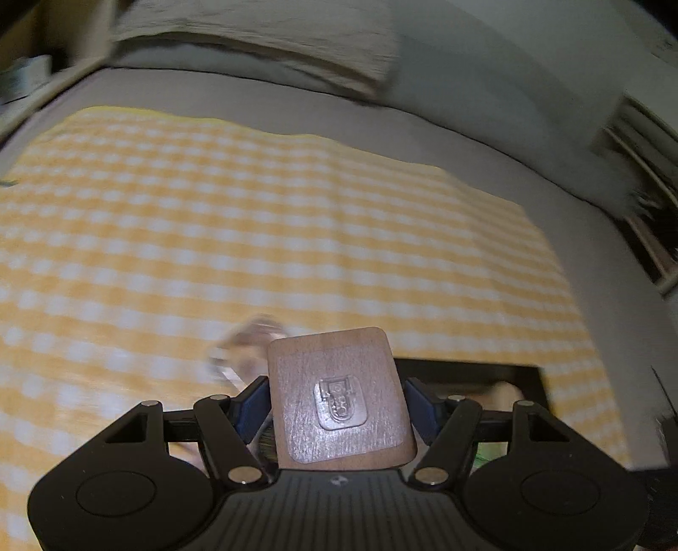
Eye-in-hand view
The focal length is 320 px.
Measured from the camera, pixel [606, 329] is 19.3 in away.
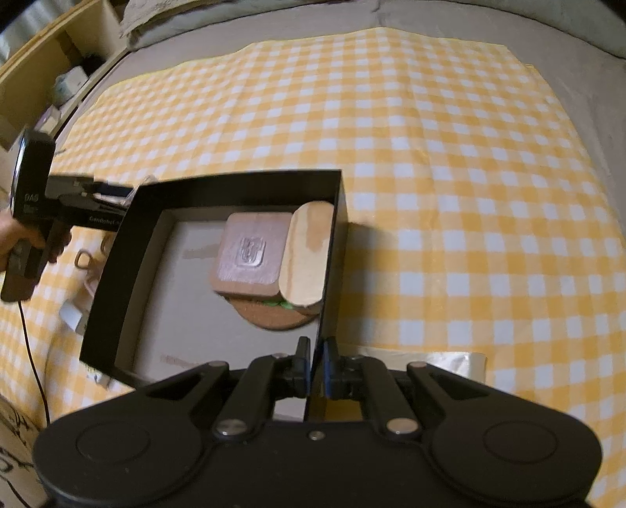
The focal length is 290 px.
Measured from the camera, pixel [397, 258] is 9.6 in away.
